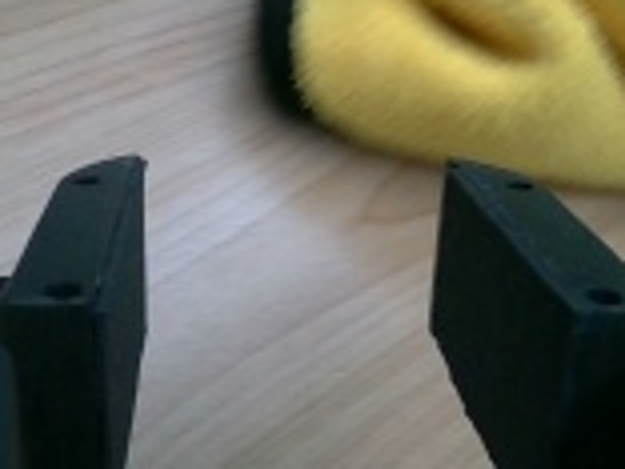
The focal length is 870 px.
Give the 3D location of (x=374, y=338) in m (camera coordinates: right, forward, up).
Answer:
(0.010, 0.158, -0.018)

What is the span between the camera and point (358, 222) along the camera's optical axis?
17.1 cm

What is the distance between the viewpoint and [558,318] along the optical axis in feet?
0.25

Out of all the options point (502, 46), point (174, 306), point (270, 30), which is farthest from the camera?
point (270, 30)

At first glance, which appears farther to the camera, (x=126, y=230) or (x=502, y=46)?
(x=502, y=46)

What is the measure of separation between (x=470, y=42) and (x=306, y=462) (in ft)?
0.28

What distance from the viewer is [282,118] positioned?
0.18m

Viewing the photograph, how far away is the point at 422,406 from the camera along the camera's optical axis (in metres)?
0.15

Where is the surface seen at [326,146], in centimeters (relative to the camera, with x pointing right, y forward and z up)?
(0.2, 18.0, 1.8)

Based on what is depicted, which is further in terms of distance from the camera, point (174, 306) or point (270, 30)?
point (270, 30)

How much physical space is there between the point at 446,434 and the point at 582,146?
65mm

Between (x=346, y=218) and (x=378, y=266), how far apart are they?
0.01 m

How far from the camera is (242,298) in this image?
15.4 cm

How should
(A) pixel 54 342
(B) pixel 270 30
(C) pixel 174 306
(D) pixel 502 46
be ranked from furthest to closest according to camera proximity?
(B) pixel 270 30
(D) pixel 502 46
(C) pixel 174 306
(A) pixel 54 342

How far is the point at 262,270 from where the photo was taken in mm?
159

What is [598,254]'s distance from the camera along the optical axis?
3.29 inches

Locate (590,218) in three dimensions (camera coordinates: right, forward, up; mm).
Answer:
(57, 188, 4)

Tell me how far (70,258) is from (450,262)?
42 millimetres

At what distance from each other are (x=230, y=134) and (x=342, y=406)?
60mm

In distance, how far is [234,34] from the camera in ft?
0.63

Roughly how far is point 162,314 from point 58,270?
7.4 cm

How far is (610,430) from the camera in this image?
0.256 ft

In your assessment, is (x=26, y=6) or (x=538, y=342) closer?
(x=538, y=342)
